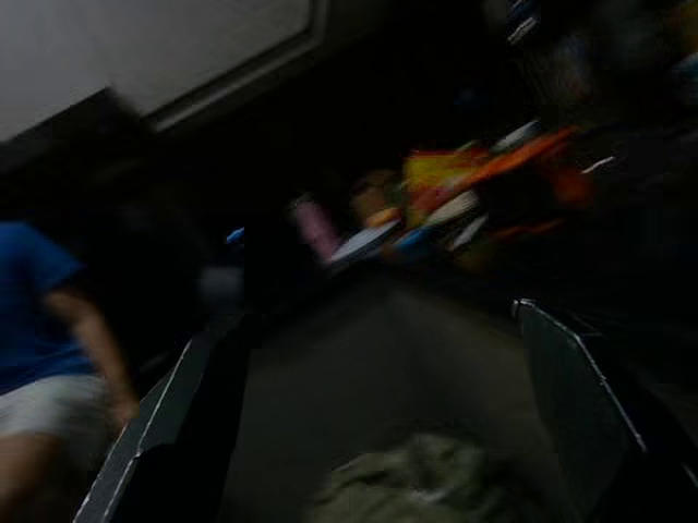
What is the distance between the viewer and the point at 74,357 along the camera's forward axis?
1001mm

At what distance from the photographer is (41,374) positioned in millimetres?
952

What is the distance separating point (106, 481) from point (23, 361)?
1125mm

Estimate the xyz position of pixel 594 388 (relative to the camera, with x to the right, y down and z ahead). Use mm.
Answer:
(42, 23, 76)

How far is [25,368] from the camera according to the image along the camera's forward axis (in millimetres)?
949

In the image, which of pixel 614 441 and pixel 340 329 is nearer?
pixel 614 441

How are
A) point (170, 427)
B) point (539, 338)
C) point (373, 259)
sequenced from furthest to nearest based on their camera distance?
1. point (373, 259)
2. point (539, 338)
3. point (170, 427)

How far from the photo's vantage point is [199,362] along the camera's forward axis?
8.1cm

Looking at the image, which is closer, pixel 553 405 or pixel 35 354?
pixel 553 405

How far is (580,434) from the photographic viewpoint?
0.086m

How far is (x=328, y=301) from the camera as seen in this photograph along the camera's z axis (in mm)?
908

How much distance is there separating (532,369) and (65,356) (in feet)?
3.727

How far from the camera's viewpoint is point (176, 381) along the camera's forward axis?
0.252 ft

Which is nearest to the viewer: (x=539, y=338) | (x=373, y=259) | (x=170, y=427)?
(x=170, y=427)

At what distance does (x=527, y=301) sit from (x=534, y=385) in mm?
20

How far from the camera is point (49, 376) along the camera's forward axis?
95.0 centimetres

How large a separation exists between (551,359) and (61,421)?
1050 mm

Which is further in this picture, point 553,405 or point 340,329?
point 340,329

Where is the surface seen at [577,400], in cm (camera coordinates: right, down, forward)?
(4.2, 2.7, 8.2)

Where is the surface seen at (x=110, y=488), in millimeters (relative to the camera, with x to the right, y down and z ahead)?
(-34, 33, 63)

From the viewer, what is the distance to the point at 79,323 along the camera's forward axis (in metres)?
1.030

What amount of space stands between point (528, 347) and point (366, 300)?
2.695ft

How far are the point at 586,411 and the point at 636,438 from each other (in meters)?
0.016
